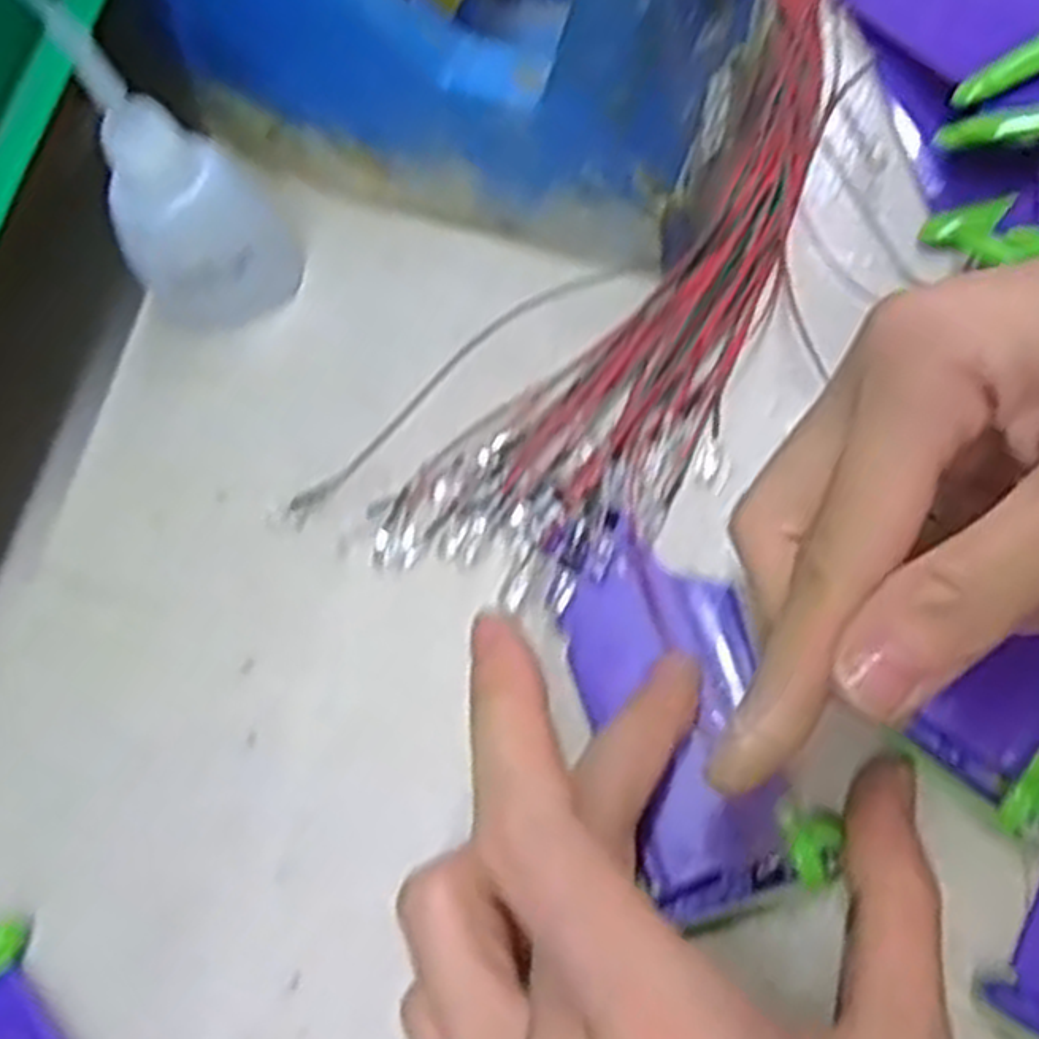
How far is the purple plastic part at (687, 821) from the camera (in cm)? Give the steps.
Edge pixels: (614, 516), (750, 907)
True size ≈ 8.8 cm
Size in the image = sqrt((750 - 614)^2 + (907 - 516)^2) = 414 px
Focal length ≈ 1210 px
Depth = focal length * true size / size in the image = 1210 * 8.8 / 414 = 25.7 cm
